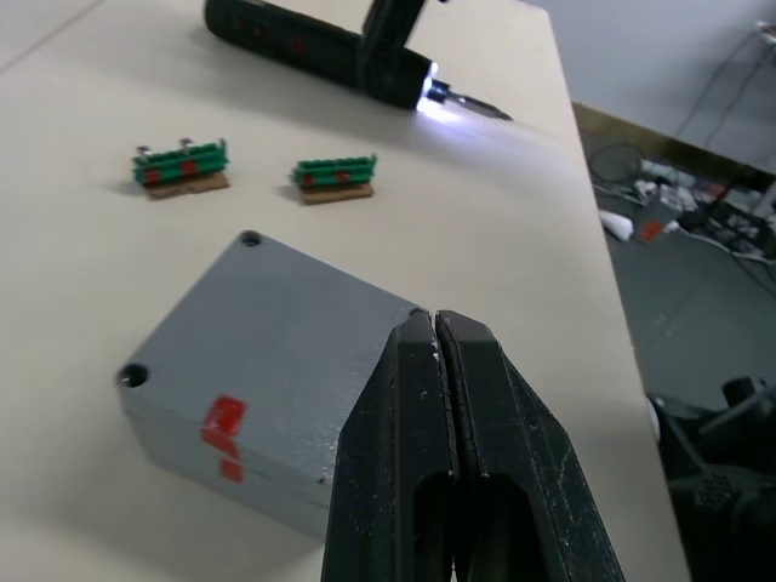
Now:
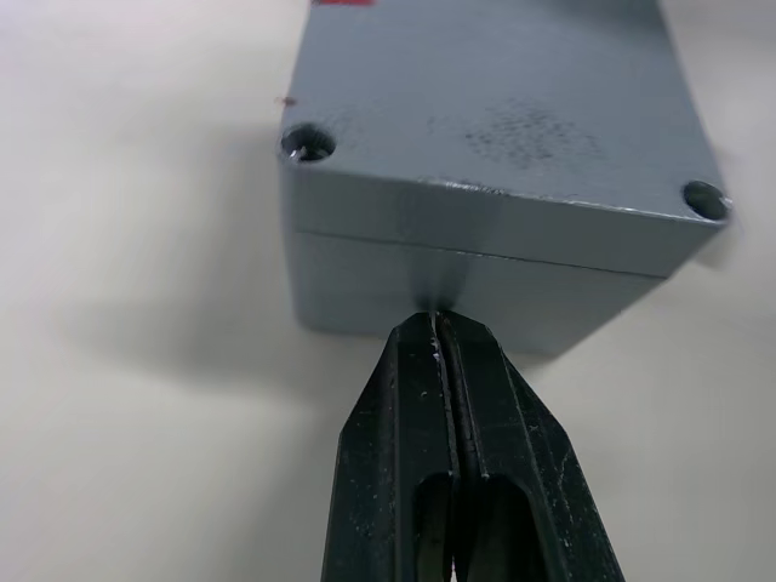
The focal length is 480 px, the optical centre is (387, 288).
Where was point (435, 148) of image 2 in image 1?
[244, 375]
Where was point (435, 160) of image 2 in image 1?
[244, 383]
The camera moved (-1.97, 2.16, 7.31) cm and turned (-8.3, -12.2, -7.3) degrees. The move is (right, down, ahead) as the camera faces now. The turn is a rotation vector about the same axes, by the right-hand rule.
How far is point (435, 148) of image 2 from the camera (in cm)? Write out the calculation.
Match in image 1: (244, 375)
Lens distortion: small
Without the rotation = (244, 375) rotated by (8.3, 12.2, 7.3) degrees = (346, 291)
Shift in y = 291 - 148 = 143 px
Pixels from centre = 291 - 288 = 3 px
Depth = (focal length · move down - pixels from centre · move ahead) / shift = (480 · 2.16 - 3 · 7.31) / 143 = (1036.8 - 21.93) / 143 = 1014.87 / 143 = 7.1 cm
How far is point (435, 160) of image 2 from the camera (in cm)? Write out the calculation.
Match in image 1: (244, 383)
Lens distortion: small
Without the rotation = (244, 383) rotated by (8.3, 12.2, 7.3) degrees = (345, 298)
Shift in y = 298 - 160 = 138 px
Pixels from centre = 298 - 288 = 10 px
Depth = (focal length · move down - pixels from centre · move ahead) / shift = (480 · 2.16 - 10 · 7.31) / 138 = (1036.8 - 73.1) / 138 = 963.7 / 138 = 7.0 cm
